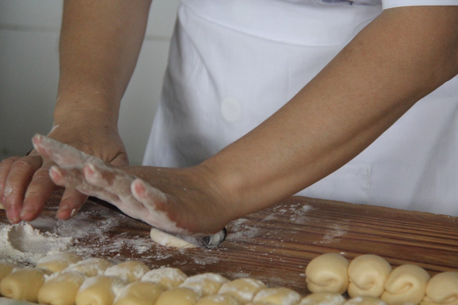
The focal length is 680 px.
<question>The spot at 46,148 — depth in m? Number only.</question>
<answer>0.56</answer>
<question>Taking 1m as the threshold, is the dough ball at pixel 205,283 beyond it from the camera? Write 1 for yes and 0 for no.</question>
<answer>0</answer>
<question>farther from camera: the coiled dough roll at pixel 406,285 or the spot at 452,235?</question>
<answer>spot at 452,235</answer>
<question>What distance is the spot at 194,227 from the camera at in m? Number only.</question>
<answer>0.59</answer>
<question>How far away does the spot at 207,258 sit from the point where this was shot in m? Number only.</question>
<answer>0.67</answer>
